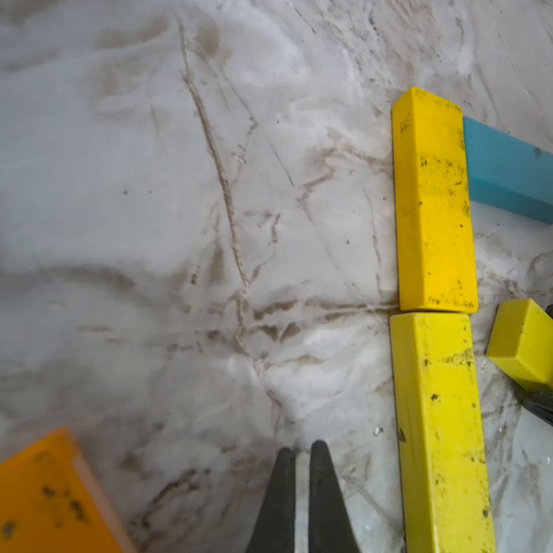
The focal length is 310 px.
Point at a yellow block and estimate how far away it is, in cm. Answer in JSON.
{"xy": [433, 214], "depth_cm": 12.5}
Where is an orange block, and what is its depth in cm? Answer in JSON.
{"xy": [34, 505], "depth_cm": 6.7}
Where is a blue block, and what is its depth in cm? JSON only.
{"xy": [525, 181], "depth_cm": 15.4}
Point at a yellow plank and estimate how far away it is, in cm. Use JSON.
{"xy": [534, 352], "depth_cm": 13.6}
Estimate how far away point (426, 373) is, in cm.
11.2
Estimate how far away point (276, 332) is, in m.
0.107
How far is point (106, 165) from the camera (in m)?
0.095
